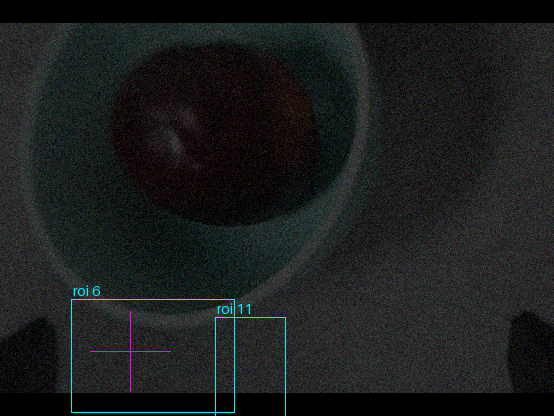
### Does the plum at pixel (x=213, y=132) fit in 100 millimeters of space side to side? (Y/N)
Y

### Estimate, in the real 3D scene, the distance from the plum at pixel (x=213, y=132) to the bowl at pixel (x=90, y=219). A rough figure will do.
Approximately 62 millimeters.

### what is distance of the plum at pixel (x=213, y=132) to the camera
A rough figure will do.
Estimated at 242 millimeters.

